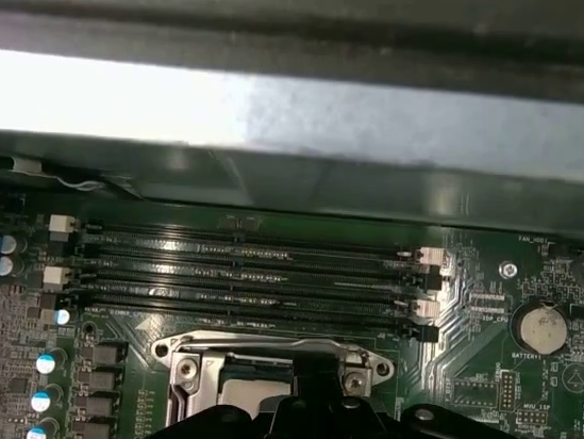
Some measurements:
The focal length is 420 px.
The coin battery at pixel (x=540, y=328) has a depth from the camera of 0.177m.
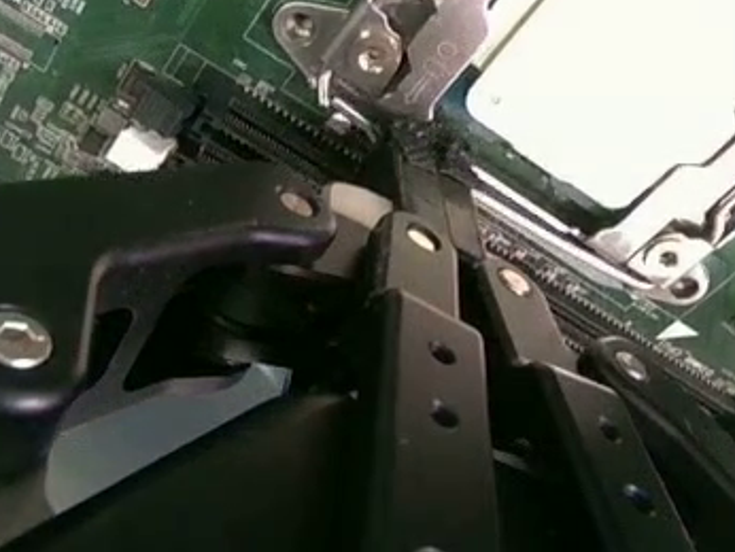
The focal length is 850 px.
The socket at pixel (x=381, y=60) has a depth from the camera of 0.141m.
